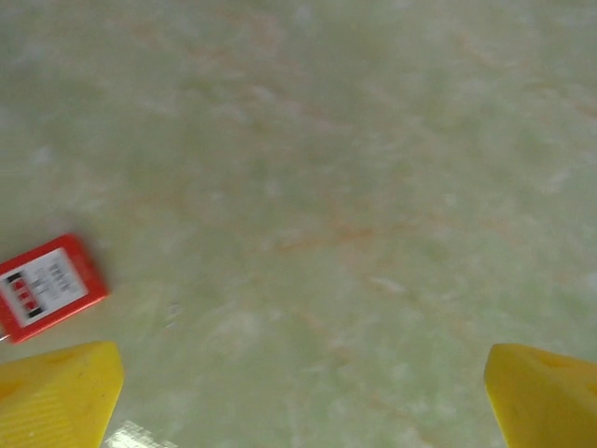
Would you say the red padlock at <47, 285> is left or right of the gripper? left
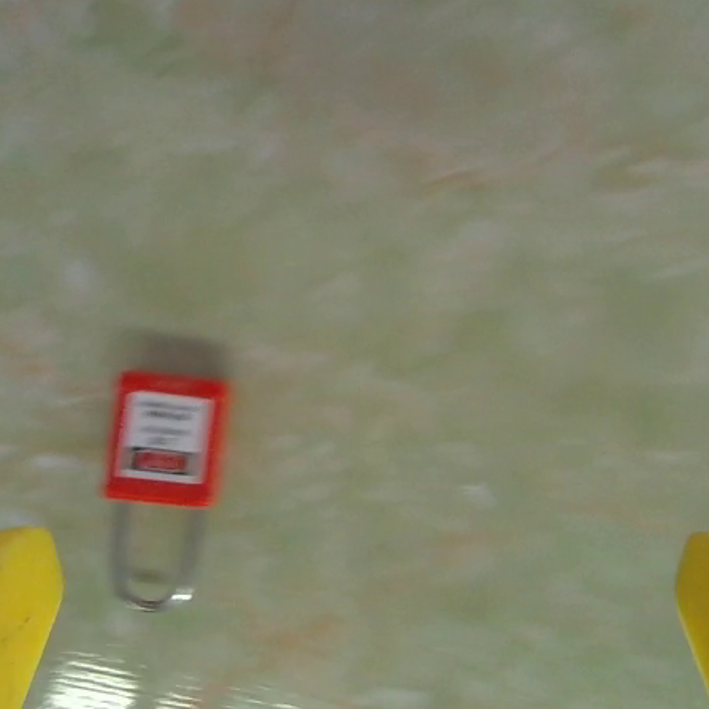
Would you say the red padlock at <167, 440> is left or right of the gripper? left
